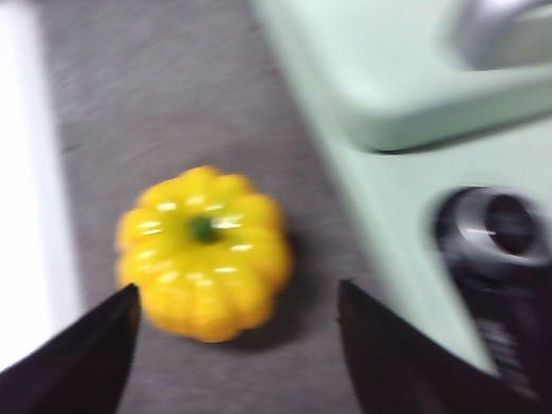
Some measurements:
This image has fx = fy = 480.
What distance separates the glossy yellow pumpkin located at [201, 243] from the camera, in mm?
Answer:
216 millimeters
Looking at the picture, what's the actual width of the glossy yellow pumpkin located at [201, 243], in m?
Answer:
0.083 meters
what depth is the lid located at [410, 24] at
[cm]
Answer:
21.6 centimeters
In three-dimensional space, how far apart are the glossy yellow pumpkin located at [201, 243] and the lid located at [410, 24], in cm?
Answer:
13.6 centimeters
